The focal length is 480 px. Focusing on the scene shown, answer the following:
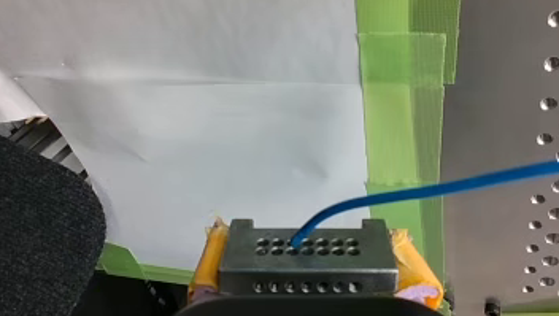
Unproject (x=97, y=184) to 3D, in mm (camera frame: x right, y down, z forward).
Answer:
(-157, 24, 422)

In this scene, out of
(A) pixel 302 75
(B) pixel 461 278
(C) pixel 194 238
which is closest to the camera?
(A) pixel 302 75

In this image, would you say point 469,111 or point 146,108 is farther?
point 146,108

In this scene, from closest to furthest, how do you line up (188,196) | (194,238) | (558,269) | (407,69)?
(407,69)
(558,269)
(188,196)
(194,238)

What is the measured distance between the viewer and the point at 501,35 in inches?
7.91

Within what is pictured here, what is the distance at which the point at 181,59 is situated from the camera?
0.930 feet

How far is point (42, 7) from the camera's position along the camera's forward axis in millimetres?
307

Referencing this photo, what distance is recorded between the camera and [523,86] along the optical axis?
212 mm

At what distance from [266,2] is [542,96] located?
134 millimetres

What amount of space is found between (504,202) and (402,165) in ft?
0.192

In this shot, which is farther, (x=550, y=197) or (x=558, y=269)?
(x=558, y=269)

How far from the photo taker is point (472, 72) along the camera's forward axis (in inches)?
8.51

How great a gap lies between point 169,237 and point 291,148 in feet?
0.583

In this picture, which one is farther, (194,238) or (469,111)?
(194,238)

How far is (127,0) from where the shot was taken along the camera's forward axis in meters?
0.273

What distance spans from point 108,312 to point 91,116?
51.8 centimetres

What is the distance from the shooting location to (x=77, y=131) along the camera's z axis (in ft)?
1.271

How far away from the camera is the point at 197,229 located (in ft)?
1.283

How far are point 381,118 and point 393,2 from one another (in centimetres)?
6.2

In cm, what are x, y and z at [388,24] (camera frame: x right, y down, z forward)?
(4.9, -6.0, 21.5)

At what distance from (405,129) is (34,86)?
0.278 metres

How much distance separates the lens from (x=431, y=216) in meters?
0.284

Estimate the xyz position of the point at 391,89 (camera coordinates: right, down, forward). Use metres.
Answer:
(0.055, -0.034, 0.236)
